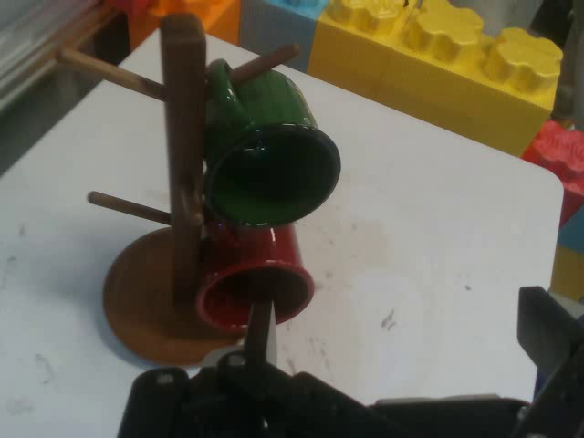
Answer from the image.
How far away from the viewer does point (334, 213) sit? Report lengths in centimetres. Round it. roughly 62cm
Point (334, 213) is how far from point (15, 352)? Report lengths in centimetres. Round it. roughly 34cm
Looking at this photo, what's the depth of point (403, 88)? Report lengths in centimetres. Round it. roughly 104cm
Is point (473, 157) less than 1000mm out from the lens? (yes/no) yes
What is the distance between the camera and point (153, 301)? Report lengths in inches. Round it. roughly 20in
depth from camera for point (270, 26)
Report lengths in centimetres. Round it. roughly 106cm
